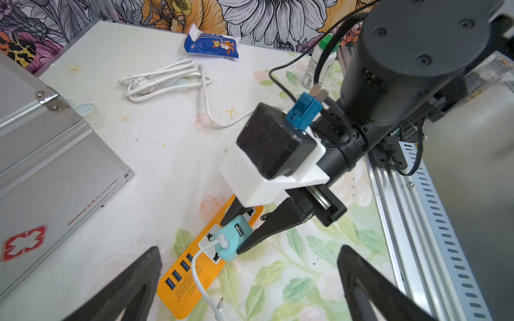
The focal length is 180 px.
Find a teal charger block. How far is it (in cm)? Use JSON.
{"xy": [236, 231], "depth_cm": 18.1}
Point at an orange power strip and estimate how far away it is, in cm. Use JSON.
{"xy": [179, 294], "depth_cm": 20.7}
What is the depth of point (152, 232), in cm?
26.5
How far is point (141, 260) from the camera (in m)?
0.082
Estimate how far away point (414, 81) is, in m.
0.101
